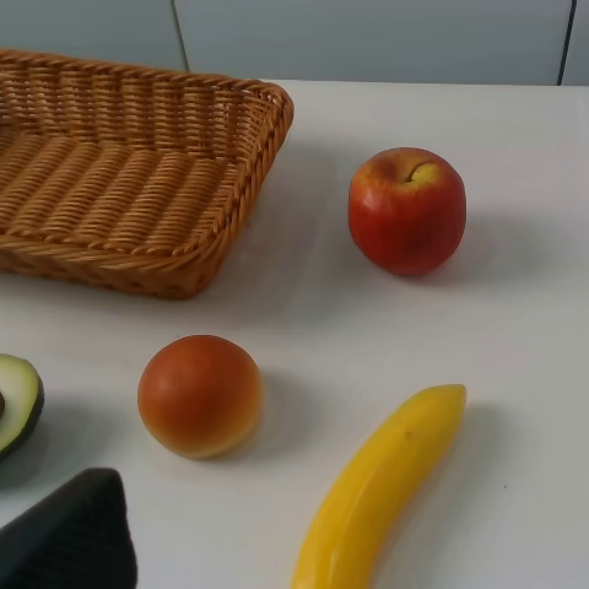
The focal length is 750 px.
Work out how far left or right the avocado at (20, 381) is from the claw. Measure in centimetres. It comes to 19.9 centimetres left.
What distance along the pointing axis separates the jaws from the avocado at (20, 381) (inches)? 10.6 inches more.
